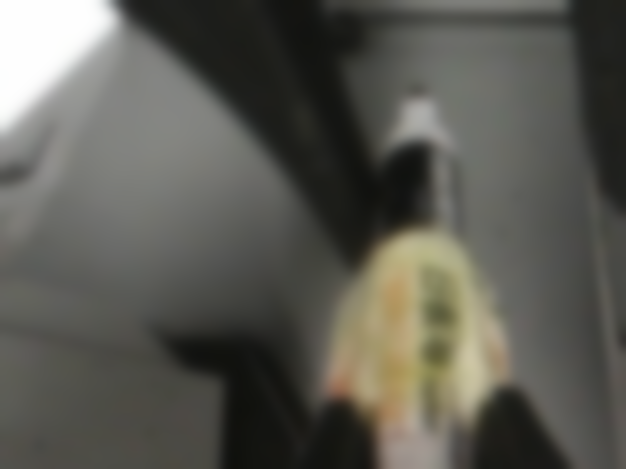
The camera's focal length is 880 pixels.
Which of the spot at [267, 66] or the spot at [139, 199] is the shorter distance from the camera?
The spot at [267, 66], by the look of it.
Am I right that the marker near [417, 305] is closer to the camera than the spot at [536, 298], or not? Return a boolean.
True
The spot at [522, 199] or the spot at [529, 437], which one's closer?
It's the spot at [529, 437].
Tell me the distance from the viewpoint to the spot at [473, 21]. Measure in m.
About 1.287 m.
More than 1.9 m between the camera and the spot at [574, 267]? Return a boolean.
False
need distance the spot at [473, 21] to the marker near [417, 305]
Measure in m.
Close to 1.229 m.
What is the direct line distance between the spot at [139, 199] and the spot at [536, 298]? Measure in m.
Close to 0.553 m.
